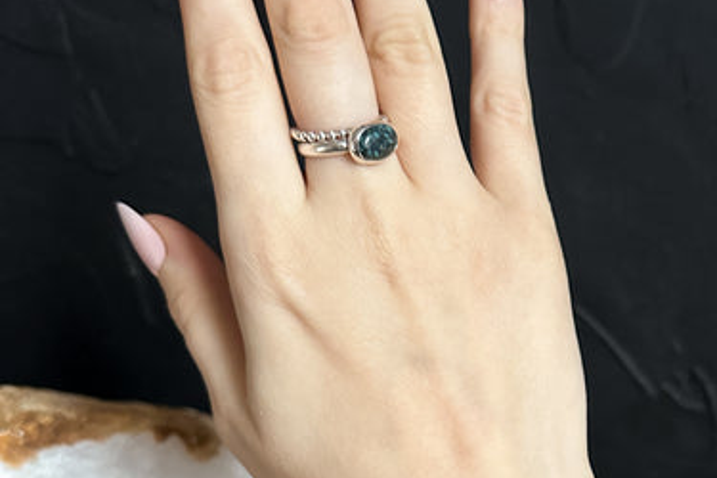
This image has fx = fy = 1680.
From the image, estimate how long the silver ring located at x=350, y=142 really is. [centimeters] Just the number. 2
How much distance separates the camera from the silver ring located at x=350, y=142? [centimeters] Just the number. 37
